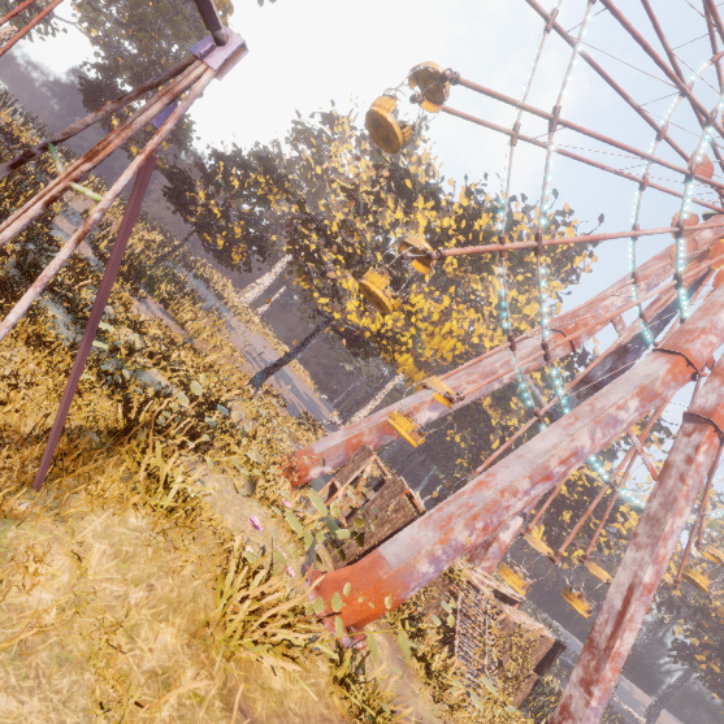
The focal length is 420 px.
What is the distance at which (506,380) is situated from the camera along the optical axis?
2173 centimetres

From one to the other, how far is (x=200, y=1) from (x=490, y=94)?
43.1 feet

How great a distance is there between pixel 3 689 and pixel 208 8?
6783mm

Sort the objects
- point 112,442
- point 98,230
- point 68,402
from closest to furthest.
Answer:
1. point 68,402
2. point 112,442
3. point 98,230

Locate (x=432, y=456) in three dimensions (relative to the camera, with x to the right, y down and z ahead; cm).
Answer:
(1229, 1673, 7364)

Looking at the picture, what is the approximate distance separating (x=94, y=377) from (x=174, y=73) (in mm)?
8326

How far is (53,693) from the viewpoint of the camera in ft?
14.6

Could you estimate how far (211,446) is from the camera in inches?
529

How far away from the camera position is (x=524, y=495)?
13.8m

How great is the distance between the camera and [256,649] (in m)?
6.19

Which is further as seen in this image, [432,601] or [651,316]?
[651,316]

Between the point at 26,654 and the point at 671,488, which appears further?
the point at 671,488

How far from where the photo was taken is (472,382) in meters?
21.1

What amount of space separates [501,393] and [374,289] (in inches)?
1492

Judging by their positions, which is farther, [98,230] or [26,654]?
[98,230]

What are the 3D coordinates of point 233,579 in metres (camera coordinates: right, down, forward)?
(-2.25, 3.78, 7.18)

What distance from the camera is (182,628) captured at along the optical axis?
20.1ft

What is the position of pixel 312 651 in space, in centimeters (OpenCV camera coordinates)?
(-99, 575, 823)

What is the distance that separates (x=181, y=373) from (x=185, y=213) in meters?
15.9

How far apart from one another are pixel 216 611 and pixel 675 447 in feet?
68.5

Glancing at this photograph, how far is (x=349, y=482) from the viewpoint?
690 inches

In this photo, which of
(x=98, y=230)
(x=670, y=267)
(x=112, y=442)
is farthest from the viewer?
(x=98, y=230)

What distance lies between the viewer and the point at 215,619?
21.4 feet
